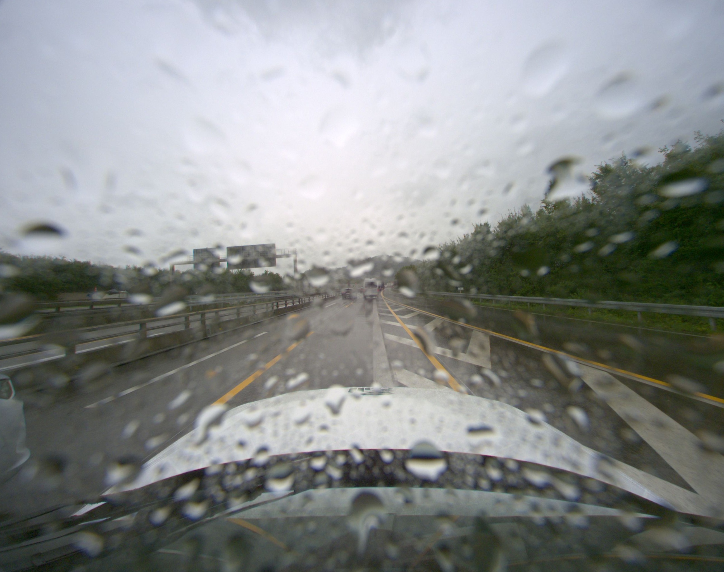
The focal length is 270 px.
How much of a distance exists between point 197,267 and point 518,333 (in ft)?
183

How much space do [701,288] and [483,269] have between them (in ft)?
54.0

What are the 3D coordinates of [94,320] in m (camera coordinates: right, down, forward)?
(-12.69, 1.67, 12.62)

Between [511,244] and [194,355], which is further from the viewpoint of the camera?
[511,244]

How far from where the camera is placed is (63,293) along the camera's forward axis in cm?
3456

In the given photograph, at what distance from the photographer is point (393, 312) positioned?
51.6 feet

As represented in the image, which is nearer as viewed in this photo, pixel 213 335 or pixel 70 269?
pixel 213 335

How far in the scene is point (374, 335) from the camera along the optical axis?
330 inches

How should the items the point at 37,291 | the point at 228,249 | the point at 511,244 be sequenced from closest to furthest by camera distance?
1. the point at 511,244
2. the point at 37,291
3. the point at 228,249

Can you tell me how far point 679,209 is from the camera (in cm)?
1202

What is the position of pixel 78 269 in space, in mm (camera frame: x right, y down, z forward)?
(-38909, -2055, 36591)

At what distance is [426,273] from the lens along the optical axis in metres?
53.8

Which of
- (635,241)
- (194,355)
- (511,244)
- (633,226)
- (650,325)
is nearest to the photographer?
(194,355)

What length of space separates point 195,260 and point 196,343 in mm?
51065

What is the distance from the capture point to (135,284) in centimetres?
4471

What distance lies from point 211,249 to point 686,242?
58067mm

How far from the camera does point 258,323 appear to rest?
1218 cm

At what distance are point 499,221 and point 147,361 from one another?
28277 mm

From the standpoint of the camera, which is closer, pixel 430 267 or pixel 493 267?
pixel 493 267

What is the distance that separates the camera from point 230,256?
5038 cm

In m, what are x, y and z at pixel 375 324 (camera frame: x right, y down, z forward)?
(0.33, 1.61, 11.05)

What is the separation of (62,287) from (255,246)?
25.0 metres

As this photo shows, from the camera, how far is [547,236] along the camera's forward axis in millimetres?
18564
